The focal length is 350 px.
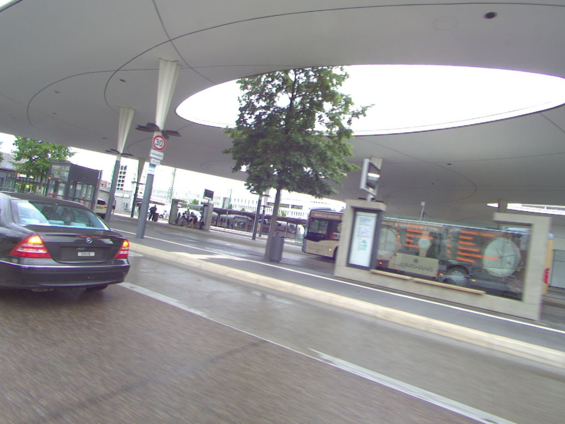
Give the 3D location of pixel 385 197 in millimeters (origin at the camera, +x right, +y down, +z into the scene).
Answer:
(11263, -1530, 37844)

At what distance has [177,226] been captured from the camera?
3188 centimetres

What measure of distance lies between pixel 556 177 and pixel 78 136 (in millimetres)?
38463

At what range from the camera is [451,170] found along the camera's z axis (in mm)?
23135

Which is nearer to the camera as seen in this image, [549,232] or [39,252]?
[39,252]

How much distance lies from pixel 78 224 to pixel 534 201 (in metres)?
32.5

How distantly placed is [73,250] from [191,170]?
39.5m

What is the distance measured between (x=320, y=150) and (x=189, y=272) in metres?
7.56

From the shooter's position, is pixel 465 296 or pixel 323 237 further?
pixel 323 237

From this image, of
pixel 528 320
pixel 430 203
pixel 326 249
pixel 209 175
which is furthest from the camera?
pixel 209 175

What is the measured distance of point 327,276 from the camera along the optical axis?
37.4ft

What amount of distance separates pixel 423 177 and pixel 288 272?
766 inches

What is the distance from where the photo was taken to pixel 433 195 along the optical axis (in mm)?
32796

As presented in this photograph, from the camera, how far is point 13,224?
4476 millimetres

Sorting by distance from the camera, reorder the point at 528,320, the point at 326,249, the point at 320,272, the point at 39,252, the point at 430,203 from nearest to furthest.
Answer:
the point at 39,252 → the point at 528,320 → the point at 320,272 → the point at 326,249 → the point at 430,203

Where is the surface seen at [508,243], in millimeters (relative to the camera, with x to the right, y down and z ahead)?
(9918, 1350, 15061)

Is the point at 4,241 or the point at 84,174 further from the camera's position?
the point at 84,174

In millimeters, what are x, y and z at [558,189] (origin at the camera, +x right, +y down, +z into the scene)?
(18595, -1452, 23186)

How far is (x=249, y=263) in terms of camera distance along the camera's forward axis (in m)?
11.6

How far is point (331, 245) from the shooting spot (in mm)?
19783

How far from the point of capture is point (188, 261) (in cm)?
992

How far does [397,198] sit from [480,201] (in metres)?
8.39

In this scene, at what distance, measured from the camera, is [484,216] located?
130ft
